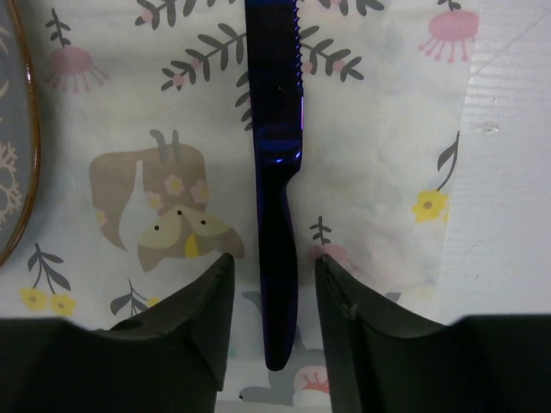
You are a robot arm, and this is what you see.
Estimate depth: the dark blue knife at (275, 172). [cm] 13.4 cm
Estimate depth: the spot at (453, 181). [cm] 13.4 cm
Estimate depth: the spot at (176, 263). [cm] 15.4 cm
